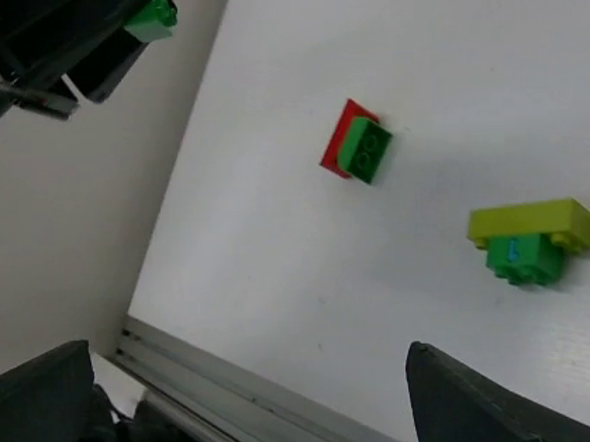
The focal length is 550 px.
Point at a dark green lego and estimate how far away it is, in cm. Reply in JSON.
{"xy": [520, 261], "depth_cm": 31.5}
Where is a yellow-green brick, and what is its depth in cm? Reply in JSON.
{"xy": [570, 225], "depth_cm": 30.0}
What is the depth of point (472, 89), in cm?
41.5
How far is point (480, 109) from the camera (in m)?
0.40
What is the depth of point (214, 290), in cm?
62.7
